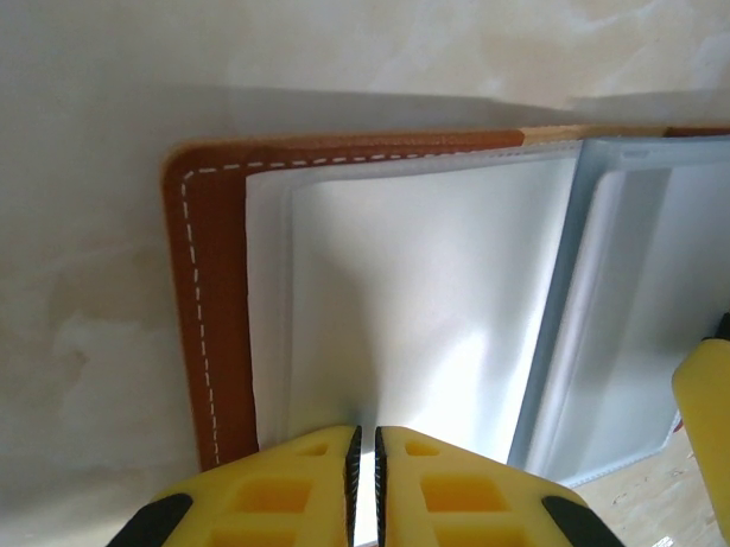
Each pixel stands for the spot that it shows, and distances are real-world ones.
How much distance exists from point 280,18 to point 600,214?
68 millimetres

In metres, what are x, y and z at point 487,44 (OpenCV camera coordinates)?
(0.020, -0.038, 0.077)

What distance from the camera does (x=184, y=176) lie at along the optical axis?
0.208ft

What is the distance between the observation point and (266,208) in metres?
0.068

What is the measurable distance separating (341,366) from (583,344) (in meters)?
0.058

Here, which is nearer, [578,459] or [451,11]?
[451,11]

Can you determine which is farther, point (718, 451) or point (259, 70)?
point (718, 451)

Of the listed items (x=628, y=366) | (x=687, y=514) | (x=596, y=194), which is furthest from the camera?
(x=687, y=514)

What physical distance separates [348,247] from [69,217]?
39mm

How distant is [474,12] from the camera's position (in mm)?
74

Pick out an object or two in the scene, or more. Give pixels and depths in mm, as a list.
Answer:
- card holder (209, 307): 72 mm
- desk (86, 108): 57 mm
- sleeve (406, 307): 86 mm

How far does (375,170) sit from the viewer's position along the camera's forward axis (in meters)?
0.072

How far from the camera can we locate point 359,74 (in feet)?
0.228

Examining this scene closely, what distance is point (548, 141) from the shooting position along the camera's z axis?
86 millimetres

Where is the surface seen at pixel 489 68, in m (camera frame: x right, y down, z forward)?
(0.021, -0.035, 0.079)

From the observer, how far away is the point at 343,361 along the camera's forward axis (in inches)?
3.35

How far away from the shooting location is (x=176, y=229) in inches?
2.59
